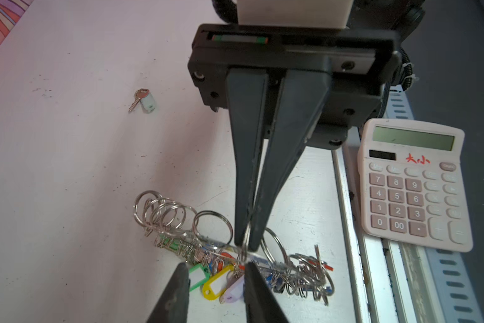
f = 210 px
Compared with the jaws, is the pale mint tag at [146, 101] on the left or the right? left
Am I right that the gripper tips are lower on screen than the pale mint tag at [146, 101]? yes
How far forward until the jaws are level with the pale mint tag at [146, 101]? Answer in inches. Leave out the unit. 12.7
